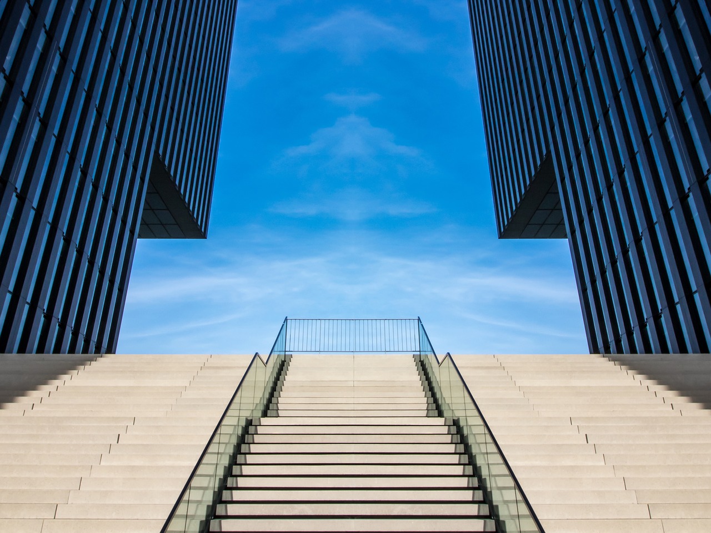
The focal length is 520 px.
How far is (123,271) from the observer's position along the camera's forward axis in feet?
73.9

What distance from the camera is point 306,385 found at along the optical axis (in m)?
11.1

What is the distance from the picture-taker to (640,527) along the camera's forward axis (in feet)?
17.7

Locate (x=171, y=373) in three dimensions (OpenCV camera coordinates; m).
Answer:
(-4.17, 2.43, 11.73)

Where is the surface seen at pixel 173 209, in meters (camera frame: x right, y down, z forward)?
(-10.77, -3.37, 30.56)

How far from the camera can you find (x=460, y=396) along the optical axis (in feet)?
26.2

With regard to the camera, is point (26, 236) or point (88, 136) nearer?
point (26, 236)

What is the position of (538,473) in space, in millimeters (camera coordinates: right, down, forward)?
(2382, 2693, 6719)

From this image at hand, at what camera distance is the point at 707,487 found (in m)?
6.27

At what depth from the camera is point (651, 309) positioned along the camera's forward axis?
16.8m

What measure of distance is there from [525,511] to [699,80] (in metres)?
14.4

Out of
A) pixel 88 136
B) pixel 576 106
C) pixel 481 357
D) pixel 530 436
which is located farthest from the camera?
pixel 576 106

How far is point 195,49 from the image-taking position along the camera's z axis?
3222 cm

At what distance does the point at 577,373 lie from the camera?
38.1 feet

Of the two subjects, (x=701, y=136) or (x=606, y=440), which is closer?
(x=606, y=440)

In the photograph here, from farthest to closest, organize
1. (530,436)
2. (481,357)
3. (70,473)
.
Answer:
(481,357), (530,436), (70,473)

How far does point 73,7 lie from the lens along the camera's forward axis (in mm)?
17531

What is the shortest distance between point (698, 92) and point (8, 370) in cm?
1844

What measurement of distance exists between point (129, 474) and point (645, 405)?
8.46 m

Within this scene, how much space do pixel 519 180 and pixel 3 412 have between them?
27.2 meters

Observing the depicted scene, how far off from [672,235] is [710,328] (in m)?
3.20

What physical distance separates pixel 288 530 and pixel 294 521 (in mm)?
142

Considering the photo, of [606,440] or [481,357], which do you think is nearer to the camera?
[606,440]
